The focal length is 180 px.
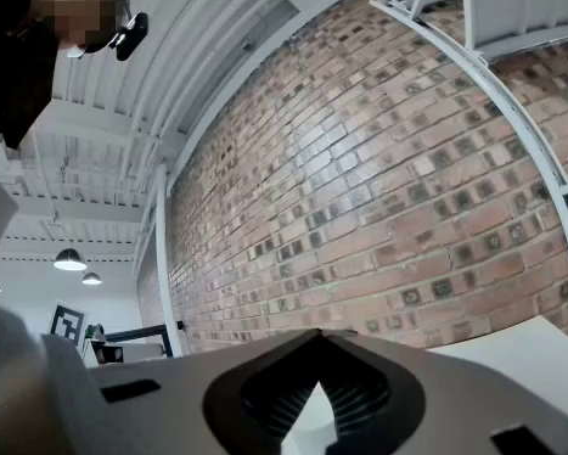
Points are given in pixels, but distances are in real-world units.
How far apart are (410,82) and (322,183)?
1.443 feet

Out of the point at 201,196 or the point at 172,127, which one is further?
the point at 172,127

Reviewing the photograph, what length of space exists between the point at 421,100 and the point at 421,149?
165 millimetres

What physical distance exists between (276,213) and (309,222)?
0.17m

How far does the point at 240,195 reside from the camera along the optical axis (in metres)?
0.95

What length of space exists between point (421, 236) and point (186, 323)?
1874 mm

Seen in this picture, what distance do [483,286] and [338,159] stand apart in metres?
0.54

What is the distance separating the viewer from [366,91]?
0.51m

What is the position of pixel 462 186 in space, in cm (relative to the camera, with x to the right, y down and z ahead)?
(41.7, -10.7, 30.9)

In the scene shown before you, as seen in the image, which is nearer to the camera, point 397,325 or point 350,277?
point 397,325

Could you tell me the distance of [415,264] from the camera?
376 millimetres

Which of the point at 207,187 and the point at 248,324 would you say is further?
the point at 207,187

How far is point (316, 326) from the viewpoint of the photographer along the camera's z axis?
563 millimetres

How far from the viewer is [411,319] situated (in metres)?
0.36

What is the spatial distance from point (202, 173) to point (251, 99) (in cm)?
65.3

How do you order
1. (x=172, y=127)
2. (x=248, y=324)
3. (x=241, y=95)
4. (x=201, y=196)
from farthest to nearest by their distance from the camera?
(x=172, y=127), (x=201, y=196), (x=241, y=95), (x=248, y=324)

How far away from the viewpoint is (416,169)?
392 mm

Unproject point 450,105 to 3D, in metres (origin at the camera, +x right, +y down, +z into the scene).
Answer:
(0.431, -0.349, 0.323)

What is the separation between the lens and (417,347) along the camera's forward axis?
1.111 ft

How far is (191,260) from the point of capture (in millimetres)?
1396

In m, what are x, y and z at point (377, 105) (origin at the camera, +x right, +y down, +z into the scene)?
(0.279, -0.397, 0.478)

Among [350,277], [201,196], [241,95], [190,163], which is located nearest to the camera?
[350,277]

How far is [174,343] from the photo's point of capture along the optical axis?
137.0 centimetres
